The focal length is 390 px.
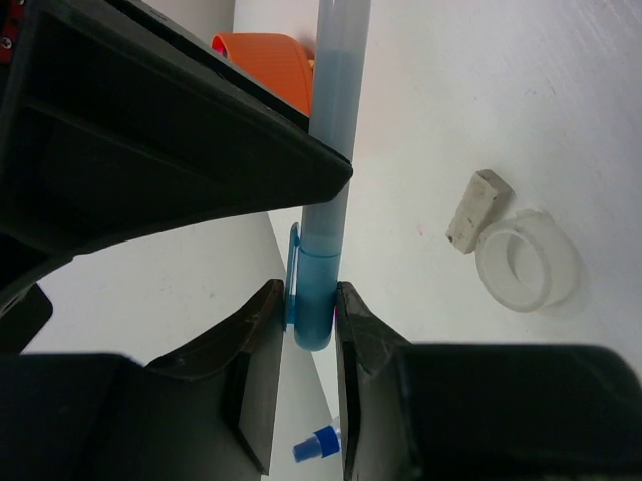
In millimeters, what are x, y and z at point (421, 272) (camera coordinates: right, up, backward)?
(79, -21, -317)

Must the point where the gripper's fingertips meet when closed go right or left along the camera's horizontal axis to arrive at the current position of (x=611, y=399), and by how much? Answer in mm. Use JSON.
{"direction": "right", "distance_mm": 29}

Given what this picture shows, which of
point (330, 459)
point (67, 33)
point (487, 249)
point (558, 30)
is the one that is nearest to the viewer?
point (67, 33)

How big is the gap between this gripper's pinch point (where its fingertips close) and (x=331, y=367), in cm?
47.4

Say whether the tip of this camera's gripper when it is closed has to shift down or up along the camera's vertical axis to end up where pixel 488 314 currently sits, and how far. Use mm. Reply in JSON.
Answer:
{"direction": "down", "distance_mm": 28}

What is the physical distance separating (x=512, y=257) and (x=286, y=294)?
15.0cm

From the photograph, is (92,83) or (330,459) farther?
(330,459)

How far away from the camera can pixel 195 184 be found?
105 millimetres

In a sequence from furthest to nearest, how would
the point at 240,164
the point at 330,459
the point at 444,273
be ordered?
1. the point at 330,459
2. the point at 444,273
3. the point at 240,164

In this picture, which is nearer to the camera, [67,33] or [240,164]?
[67,33]

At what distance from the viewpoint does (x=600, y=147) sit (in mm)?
168

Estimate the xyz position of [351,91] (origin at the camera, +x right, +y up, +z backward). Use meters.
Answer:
(0.008, 0.043, -0.108)

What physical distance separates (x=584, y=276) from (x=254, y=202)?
0.17 meters

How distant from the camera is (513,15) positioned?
192 mm

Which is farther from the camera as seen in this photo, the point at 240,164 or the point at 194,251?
the point at 194,251

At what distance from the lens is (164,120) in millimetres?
95

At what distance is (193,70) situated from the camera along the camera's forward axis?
0.303 feet

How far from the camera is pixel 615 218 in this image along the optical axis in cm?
16.9

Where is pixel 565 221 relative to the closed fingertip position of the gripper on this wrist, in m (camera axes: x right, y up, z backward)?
(0.125, 0.028, -0.042)

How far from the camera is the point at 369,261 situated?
1.303 feet

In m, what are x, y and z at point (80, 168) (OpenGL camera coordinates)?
(-0.062, 0.020, -0.099)

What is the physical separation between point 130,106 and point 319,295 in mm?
79

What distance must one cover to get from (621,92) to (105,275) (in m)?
0.76

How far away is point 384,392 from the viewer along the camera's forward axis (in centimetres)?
4.3

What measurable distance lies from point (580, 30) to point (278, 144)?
0.15 metres

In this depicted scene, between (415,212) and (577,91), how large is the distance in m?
0.15

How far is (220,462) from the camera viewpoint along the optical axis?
6.9 centimetres
